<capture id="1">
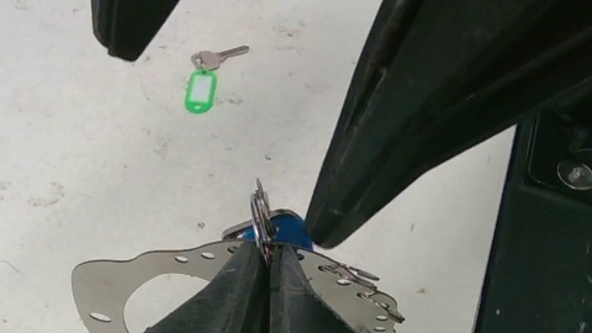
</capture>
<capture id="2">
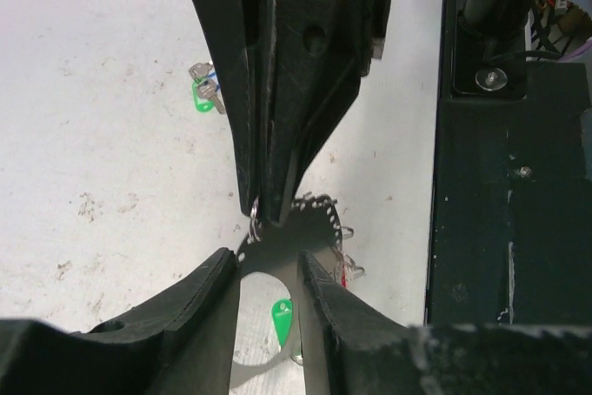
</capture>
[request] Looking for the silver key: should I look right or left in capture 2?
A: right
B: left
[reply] B
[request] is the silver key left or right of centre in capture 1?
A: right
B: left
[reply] B
